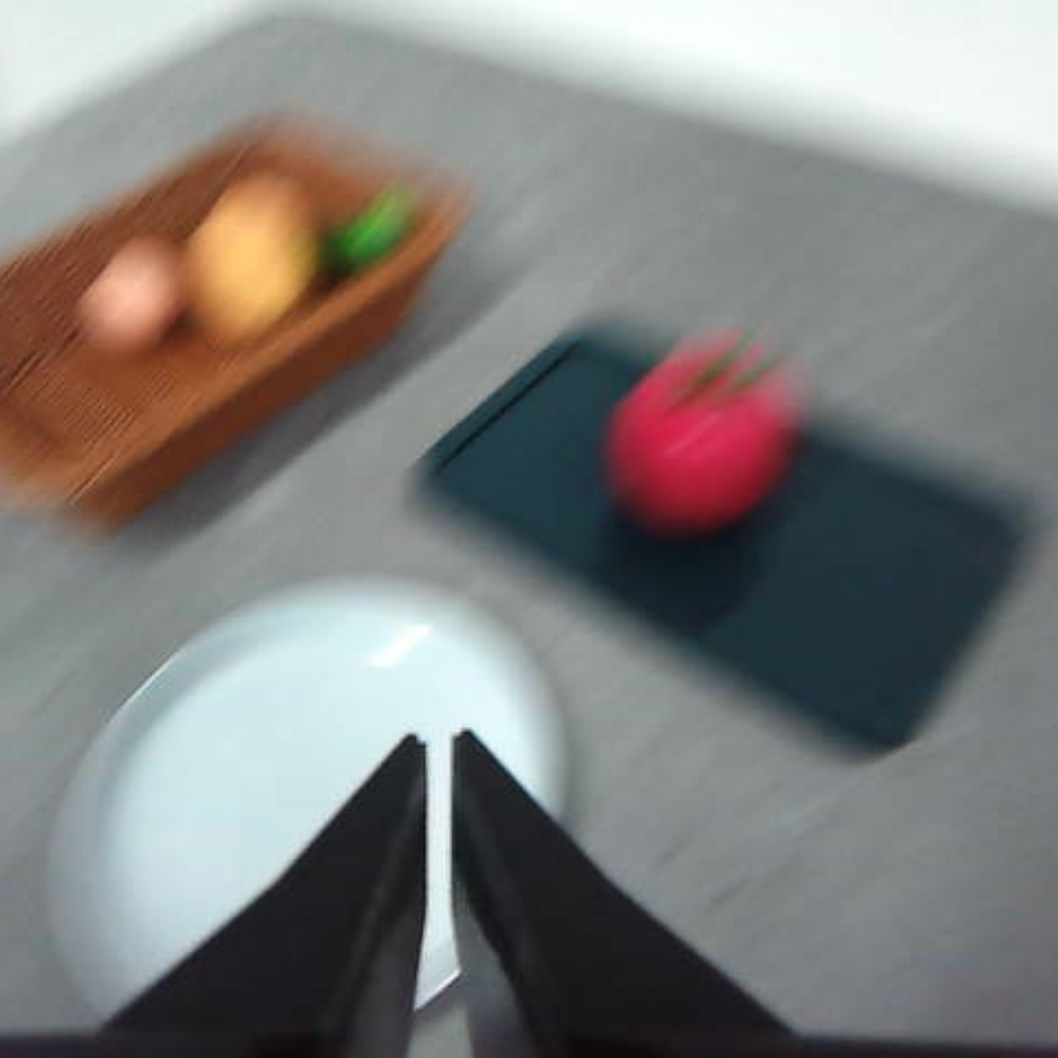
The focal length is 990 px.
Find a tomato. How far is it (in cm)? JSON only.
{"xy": [697, 437], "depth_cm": 43.5}
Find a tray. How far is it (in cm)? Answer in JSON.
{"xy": [858, 576], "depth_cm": 45.6}
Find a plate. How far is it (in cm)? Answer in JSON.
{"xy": [241, 770], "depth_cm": 41.2}
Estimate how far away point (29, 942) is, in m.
0.374
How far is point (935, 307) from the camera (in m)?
0.592
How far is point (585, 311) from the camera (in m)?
0.616
